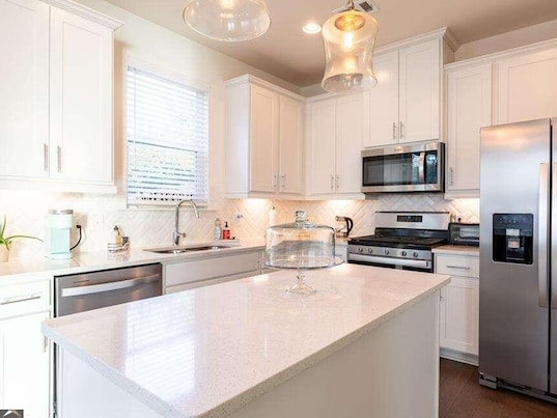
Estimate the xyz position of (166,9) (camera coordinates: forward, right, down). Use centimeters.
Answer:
(284, -89, -158)

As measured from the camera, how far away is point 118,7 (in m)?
2.84

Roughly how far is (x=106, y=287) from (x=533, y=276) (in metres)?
2.65

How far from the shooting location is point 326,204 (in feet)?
14.3

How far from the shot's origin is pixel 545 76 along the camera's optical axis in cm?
267

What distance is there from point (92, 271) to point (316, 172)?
2.63 metres

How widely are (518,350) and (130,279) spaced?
2.56 m

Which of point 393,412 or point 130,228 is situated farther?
point 130,228

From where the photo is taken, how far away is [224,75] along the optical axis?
3.65 metres

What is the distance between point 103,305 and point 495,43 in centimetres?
384

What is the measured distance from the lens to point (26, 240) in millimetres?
2355

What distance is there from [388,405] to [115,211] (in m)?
2.37

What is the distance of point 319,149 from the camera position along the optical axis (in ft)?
13.3

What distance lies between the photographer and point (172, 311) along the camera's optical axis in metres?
1.22

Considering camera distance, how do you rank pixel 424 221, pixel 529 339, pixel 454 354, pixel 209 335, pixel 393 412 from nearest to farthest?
pixel 209 335 < pixel 393 412 < pixel 529 339 < pixel 454 354 < pixel 424 221

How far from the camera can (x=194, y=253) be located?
267 centimetres

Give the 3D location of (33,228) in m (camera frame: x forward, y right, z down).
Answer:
(2.38, -1.61, 0.13)

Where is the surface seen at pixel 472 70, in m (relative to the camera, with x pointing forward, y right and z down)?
(2.99, 1.67, -1.19)

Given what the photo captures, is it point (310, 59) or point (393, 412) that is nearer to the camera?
point (393, 412)

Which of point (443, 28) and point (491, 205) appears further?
point (443, 28)

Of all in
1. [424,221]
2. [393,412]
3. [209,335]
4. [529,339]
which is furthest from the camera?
[424,221]

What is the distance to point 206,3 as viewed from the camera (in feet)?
4.53

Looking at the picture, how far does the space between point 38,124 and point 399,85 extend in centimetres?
292
